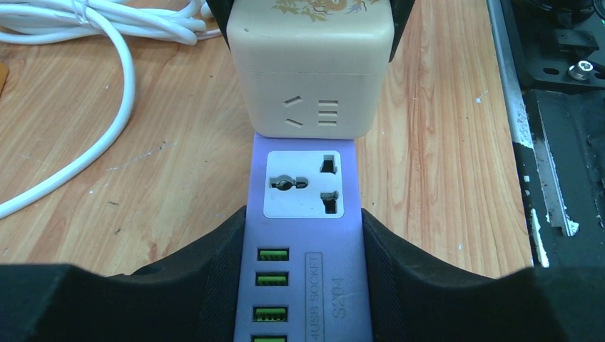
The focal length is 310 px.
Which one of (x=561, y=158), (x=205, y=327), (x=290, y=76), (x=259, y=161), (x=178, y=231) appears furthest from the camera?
(x=561, y=158)

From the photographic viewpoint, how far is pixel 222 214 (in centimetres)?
17.8

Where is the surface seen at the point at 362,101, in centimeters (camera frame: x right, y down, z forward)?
(2.1, -2.8, 11.8)

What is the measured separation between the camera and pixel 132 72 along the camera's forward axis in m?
0.21

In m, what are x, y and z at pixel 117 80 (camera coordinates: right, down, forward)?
(-0.140, -0.069, 0.225)

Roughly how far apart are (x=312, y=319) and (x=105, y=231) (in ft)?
0.44

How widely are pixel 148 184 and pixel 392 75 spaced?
18.3 centimetres

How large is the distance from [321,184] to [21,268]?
0.348 ft

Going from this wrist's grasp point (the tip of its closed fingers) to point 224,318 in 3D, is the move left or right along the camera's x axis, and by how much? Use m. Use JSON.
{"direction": "left", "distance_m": 0.026}

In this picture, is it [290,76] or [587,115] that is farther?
[587,115]

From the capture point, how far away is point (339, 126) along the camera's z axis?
0.431 feet

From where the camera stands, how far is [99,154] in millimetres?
193

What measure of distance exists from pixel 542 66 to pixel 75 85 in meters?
0.34

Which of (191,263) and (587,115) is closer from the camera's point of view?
(191,263)

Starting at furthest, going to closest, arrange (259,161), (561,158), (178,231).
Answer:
(561,158) > (178,231) > (259,161)

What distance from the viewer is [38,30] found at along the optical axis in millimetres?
234

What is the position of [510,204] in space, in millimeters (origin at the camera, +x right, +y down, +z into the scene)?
(120, 18, 181)

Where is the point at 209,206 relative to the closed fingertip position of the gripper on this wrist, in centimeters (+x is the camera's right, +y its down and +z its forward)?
(-5.7, 0.0, 3.1)

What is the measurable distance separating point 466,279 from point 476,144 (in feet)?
0.54

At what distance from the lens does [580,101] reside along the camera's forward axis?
0.22 m

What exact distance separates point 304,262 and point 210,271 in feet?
0.14

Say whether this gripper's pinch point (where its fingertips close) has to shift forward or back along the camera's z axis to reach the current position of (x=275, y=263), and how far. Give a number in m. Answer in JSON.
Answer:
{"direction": "back", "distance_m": 0.032}

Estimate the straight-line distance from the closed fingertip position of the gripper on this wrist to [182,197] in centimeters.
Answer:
8.1

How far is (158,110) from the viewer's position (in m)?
0.21

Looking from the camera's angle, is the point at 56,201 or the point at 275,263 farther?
the point at 56,201

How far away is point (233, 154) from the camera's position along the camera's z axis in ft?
0.64

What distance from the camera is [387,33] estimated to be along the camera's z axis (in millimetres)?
97
